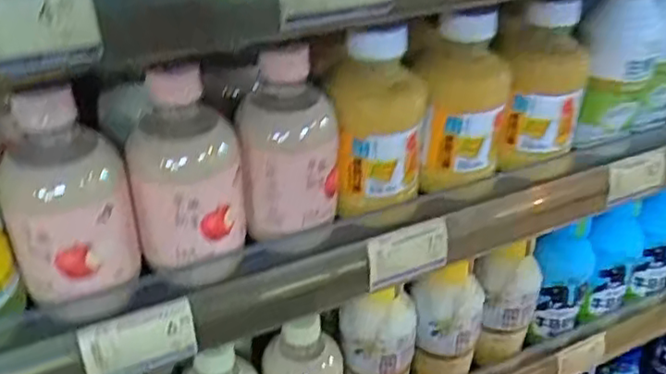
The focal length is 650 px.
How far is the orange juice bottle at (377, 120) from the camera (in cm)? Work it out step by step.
Endpoints: (370, 27), (387, 206)
Actual size ≈ 12.8 cm
Size in pixels = √((387 - 370)² + (206 - 27)²) = 180 px
Depth = focal length × actual size / size in pixels = 650 × 12.8 / 180 = 46.2 cm
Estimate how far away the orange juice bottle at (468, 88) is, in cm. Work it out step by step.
Endpoints: (458, 11), (469, 182)
Actual size ≈ 12.9 cm
Size in pixels = √((469 - 458)² + (182 - 11)²) = 171 px
Depth = focal length × actual size / size in pixels = 650 × 12.9 / 171 = 49.0 cm
